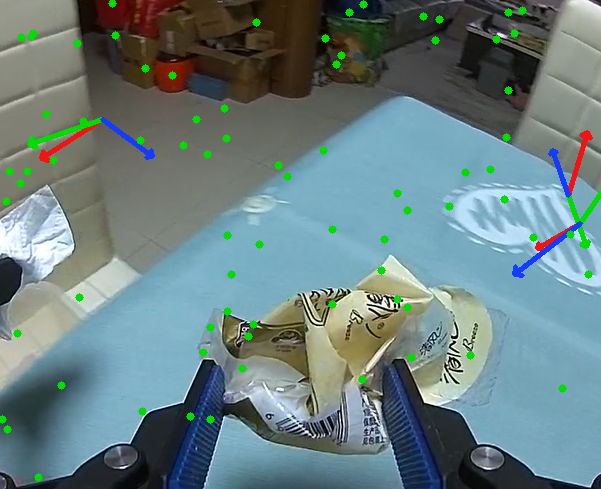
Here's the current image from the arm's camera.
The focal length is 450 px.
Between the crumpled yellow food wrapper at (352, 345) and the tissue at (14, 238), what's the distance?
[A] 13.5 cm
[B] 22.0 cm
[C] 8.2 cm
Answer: [A] 13.5 cm
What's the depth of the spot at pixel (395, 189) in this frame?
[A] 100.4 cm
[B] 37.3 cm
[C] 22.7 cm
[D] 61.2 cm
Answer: [B] 37.3 cm
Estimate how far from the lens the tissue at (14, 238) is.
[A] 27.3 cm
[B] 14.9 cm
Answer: [B] 14.9 cm
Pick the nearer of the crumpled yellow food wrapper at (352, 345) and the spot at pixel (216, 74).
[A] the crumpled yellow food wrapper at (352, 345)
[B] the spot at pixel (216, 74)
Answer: [A] the crumpled yellow food wrapper at (352, 345)
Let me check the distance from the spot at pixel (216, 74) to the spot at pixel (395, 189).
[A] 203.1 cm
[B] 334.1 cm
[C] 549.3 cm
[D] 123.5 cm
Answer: [A] 203.1 cm
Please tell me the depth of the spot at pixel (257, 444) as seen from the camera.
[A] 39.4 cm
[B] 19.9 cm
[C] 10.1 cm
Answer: [B] 19.9 cm
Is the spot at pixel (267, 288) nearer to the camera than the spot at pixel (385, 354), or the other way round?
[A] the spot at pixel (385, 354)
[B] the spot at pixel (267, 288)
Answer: [A] the spot at pixel (385, 354)
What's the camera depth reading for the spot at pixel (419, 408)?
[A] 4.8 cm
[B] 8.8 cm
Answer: [B] 8.8 cm
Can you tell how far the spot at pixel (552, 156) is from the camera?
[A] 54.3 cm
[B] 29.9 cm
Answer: [A] 54.3 cm
